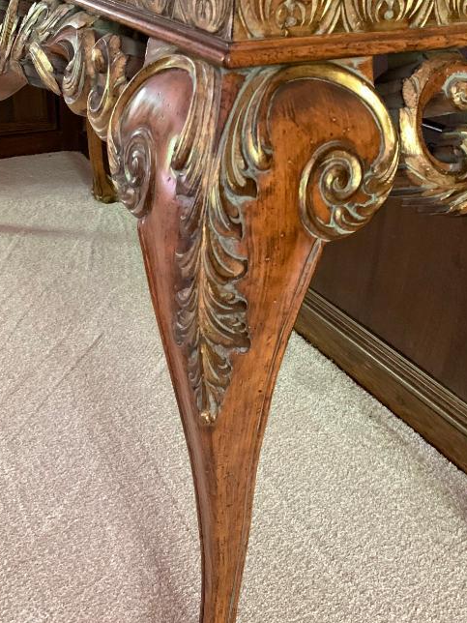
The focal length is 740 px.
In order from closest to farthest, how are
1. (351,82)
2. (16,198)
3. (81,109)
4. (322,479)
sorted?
(351,82)
(81,109)
(322,479)
(16,198)

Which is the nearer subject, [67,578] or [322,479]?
[67,578]

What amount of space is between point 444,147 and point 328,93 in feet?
0.55

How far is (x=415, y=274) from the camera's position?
107 centimetres

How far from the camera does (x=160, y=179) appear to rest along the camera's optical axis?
0.44 m

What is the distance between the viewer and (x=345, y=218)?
1.45 ft

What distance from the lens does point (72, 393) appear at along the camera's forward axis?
3.70 ft

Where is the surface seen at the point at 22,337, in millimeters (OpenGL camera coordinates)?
(-362, -44, -1254)

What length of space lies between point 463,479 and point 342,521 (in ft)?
0.64

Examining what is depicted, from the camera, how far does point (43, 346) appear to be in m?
1.23

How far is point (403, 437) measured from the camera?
109 cm

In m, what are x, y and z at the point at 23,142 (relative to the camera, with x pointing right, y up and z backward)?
(-0.60, 0.48, -2.07)

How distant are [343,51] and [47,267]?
115 cm

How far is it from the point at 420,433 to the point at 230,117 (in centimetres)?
80

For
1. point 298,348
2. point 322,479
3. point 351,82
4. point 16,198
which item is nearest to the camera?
point 351,82

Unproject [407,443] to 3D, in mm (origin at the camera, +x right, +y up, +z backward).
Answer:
(246, -187, -1080)

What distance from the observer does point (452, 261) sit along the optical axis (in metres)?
1.00

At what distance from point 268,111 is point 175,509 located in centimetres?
65

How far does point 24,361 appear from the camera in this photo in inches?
47.0

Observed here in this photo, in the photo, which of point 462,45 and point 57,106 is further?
point 57,106

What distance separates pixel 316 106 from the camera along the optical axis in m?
0.41

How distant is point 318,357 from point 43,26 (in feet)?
2.59

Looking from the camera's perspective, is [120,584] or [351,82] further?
[120,584]
